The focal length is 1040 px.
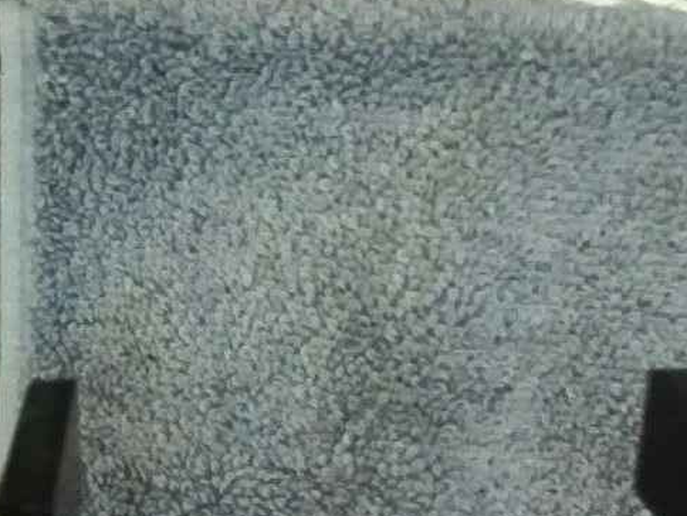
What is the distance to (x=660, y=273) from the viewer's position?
238mm

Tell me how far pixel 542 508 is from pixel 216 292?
0.283ft

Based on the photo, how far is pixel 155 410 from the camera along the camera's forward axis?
22.5 centimetres

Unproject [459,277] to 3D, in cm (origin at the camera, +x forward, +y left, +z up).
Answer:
(23.0, -2.4, -0.4)

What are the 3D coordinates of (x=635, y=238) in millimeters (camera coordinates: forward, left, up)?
(237, -62, 4)

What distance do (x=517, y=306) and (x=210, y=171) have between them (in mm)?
72

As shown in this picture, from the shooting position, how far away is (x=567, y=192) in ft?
0.765

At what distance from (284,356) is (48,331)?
0.052 metres

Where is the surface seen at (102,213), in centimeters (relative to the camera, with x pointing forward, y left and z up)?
(22.0, 5.2, 1.0)

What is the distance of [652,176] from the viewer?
9.32 inches

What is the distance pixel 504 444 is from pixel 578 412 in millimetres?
17

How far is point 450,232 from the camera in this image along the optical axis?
23.0 centimetres

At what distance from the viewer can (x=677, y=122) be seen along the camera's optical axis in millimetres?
236

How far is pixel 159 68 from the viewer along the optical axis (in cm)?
21.8

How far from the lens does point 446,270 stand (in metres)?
0.230

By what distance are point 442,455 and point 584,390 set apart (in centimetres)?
3.4

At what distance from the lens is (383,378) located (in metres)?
0.230
